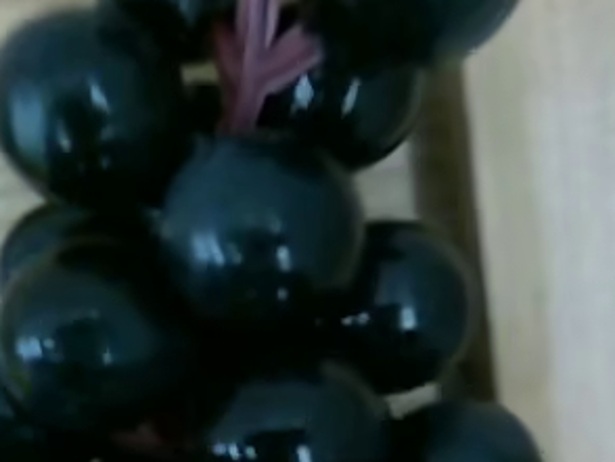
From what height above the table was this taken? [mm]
131 mm
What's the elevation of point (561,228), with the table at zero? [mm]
0 mm
